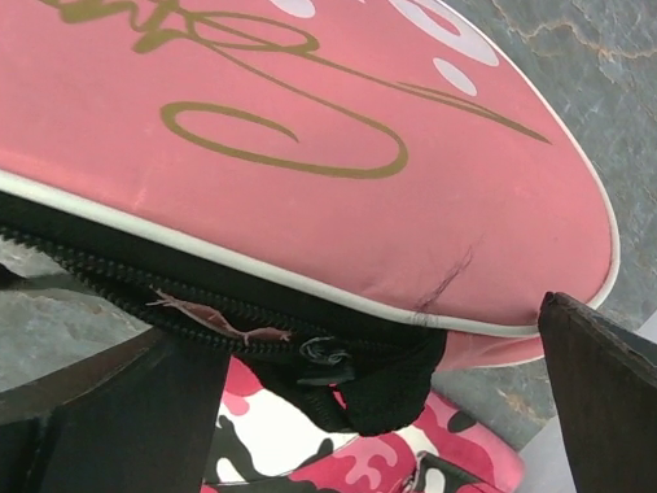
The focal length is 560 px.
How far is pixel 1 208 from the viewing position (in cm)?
8.3

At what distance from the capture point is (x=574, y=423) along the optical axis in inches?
4.60

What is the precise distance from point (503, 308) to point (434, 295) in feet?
0.078

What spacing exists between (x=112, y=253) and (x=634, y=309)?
0.472 metres

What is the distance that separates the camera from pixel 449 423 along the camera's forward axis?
397 millimetres

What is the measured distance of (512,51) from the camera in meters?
0.349

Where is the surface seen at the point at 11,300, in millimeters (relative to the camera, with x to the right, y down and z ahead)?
(-158, 27, 300)

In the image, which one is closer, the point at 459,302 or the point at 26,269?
the point at 459,302

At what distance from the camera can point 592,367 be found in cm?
10.6

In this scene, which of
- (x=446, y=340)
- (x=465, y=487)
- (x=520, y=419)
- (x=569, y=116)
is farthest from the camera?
(x=520, y=419)

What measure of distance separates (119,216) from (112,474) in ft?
0.128

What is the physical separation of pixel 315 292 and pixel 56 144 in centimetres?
4.8

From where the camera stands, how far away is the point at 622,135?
398 mm

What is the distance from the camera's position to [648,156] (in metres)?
0.412

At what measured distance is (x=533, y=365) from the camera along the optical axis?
0.431 m

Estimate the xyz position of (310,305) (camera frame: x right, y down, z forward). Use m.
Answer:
(-0.003, 0.011, 0.106)

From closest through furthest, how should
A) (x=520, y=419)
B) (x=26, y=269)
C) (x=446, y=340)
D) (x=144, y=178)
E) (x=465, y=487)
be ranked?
(x=144, y=178) → (x=446, y=340) → (x=26, y=269) → (x=465, y=487) → (x=520, y=419)

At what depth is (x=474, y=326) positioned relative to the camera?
127 mm

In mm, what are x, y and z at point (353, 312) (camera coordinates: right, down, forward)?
(5, 13, 110)

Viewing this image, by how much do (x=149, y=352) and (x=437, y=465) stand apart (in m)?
0.338

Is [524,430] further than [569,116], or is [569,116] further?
[524,430]

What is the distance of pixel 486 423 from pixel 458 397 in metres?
0.041

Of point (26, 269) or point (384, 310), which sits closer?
point (384, 310)
